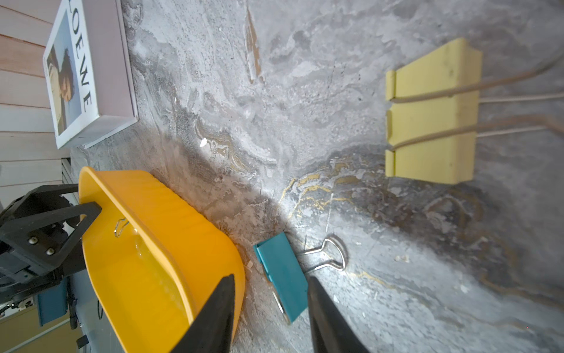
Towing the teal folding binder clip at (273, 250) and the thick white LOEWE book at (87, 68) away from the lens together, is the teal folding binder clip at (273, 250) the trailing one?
Yes.
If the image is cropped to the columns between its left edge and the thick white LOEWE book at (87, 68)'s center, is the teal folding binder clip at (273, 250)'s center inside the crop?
No.
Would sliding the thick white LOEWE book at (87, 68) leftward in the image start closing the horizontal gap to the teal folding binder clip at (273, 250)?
No.
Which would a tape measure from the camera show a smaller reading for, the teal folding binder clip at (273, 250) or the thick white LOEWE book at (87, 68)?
The teal folding binder clip.
